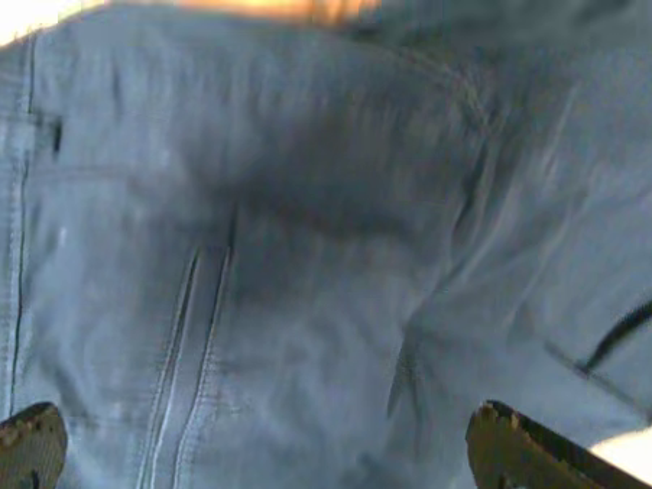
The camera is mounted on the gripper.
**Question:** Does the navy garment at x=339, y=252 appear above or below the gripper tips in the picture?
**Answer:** Above.

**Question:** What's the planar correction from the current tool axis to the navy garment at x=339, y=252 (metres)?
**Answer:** 0.033 metres to the right; 0.022 metres down.

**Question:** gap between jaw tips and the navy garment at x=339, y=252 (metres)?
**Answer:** 0.136 metres.

